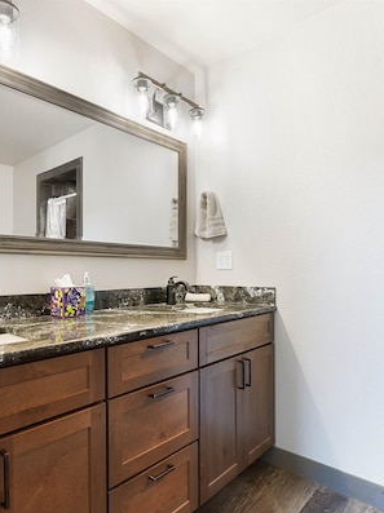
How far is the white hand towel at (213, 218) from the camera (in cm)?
227.5
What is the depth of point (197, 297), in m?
2.250
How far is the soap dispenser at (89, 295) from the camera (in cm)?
173.4
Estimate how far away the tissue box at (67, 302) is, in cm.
160.3
